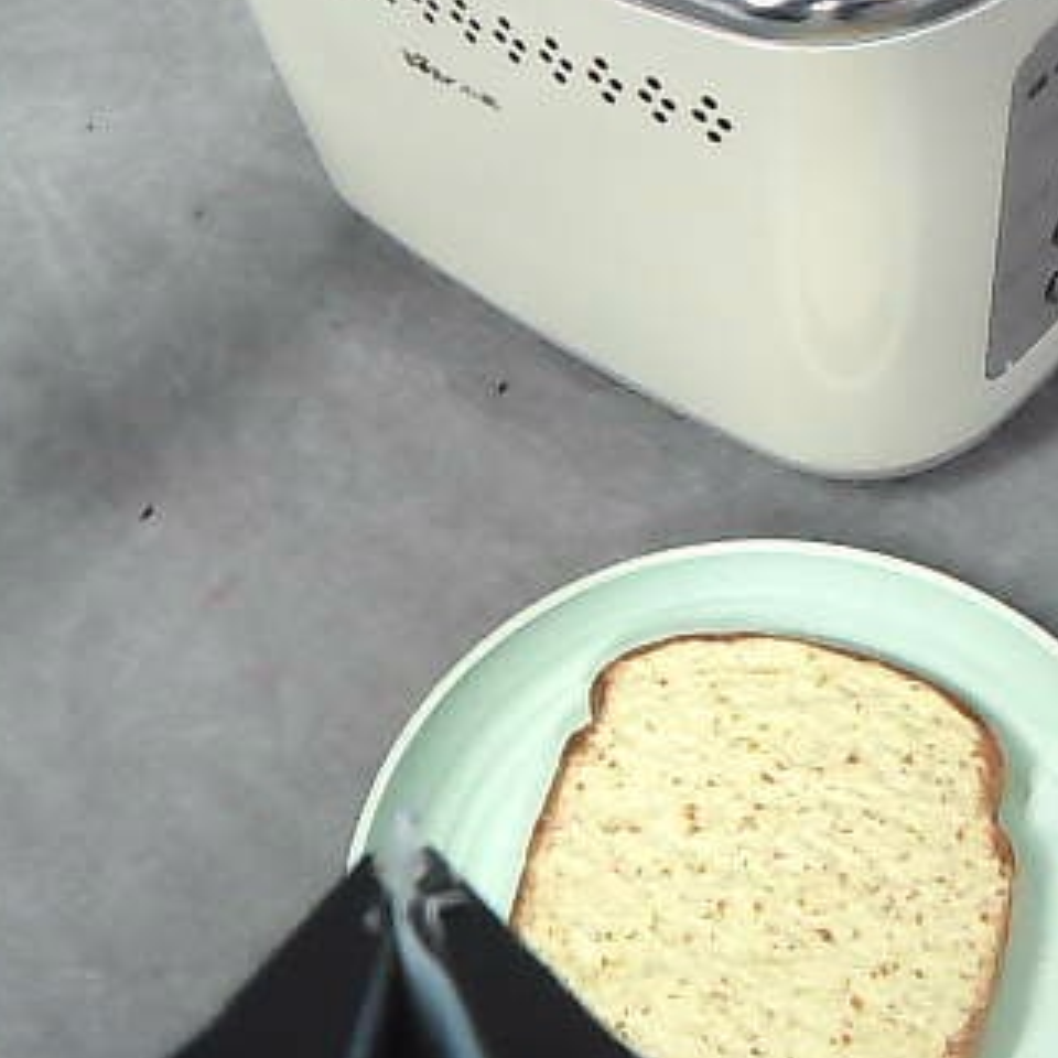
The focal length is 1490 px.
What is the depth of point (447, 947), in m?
0.11
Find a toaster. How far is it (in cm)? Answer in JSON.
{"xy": [791, 114], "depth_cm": 28.9}
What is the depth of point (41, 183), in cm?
56.6
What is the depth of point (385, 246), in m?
0.51
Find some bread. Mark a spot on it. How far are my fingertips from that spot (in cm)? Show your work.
Where the fingertips would meet: at (414, 962), depth ≈ 12.3 cm
Bread: at (768, 864), depth ≈ 35.7 cm
Ahead = object depth - fingertip depth = 35.7 - 12.3 = 23.4 cm
Right of the fingertips ≈ 8.7 cm
Down from the fingertips ≈ 3.3 cm
Straight-line distance = √(ahead² + right² + down²) = √(23.4² + 8.7² + 3.3²) = 25.2 cm
